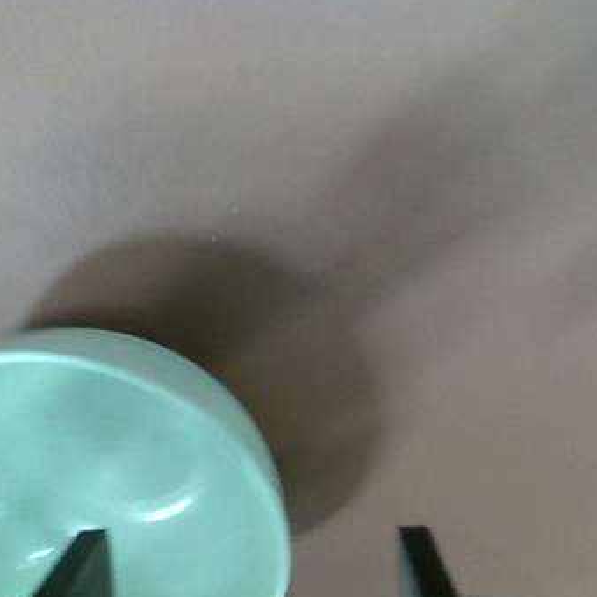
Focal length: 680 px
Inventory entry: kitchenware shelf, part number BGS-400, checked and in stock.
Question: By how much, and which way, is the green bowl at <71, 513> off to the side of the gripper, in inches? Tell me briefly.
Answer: 3.0 inches left, roughly.

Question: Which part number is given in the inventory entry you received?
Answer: The part number is BGS-400.

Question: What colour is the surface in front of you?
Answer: The surface is a greyish beige.

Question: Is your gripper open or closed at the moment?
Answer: My gripper is open.

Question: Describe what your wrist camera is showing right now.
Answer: A shiny mint-green bowl sits at the lower left on a plain greyish-beige surface, casting soft shadows, with the dark tips of my gripper visible at the bottom edge.

